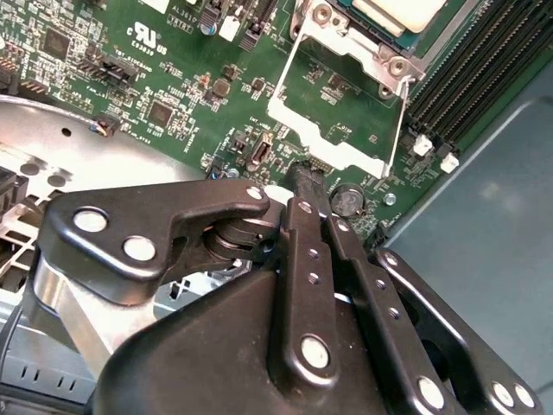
Query: Okay, the surface at <319, 233> versus the surface at <492, 384>: which one's closer to the camera?
Result: The surface at <492, 384>
Query: Okay, the surface at <211, 328> versus the surface at <263, 260>: which one's closer to the camera?
Result: The surface at <211, 328>
Query: Okay, the surface at <305, 274> versus the surface at <387, 75>: which one's closer to the camera?
Result: The surface at <305, 274>
